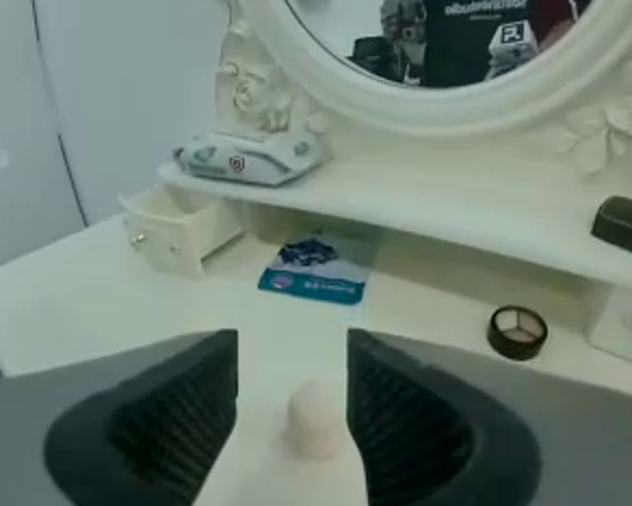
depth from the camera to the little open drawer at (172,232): 34.8 centimeters
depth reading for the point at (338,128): 39.3 centimeters
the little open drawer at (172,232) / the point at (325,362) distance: 21.5 centimeters
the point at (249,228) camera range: 43.6 centimeters
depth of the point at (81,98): 85.0 centimeters
